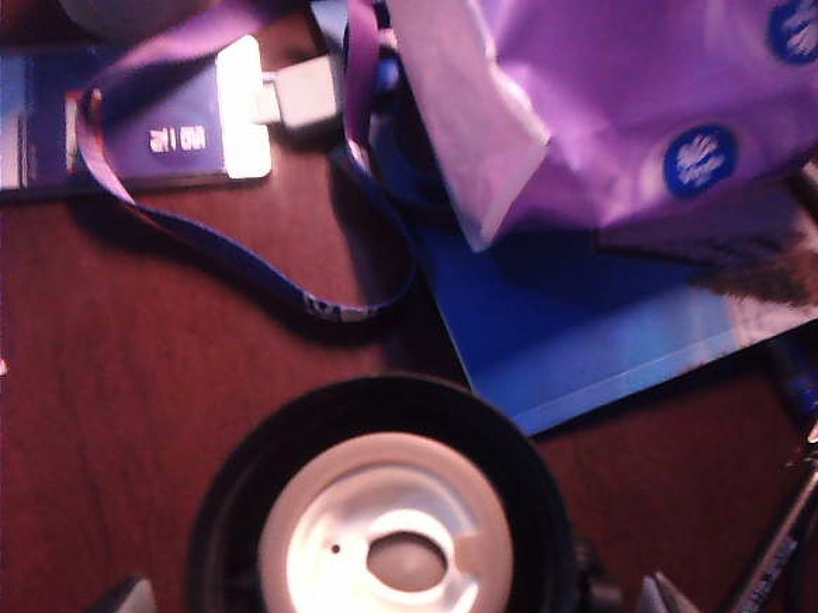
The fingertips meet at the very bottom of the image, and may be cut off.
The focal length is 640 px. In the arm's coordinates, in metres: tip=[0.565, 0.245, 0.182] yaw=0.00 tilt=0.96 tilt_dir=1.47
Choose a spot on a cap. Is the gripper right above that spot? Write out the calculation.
Cap: pixel (387, 550)
Going straight down, the gripper lands at: (395, 585)
Gap right in the picture ≈ -0.001 m
Gap up in the picture ≈ 0.005 m
Picture right, in the arm's axes = (cos(yaw), sin(yaw)) = (cos(0.00), sin(0.00)) = (1.000, 0.000)
Picture up, in the arm's axes = (-sin(yaw), cos(yaw)) = (0.000, 1.000)
Move = gap right · picture right + gap up · picture up = -0.001 · (1.000, 0.000) + 0.005 · (0.000, 1.000) = (-0.001, 0.005) m
Goal = tip + move = (0.565, 0.245) + (-0.001, 0.005) = (0.564, 0.250) m
Length of the move = √((-0.001)² + 0.005²) = 0.005 m
Lined up (within 0.02 m)? 0.005 < 0.02, so yes
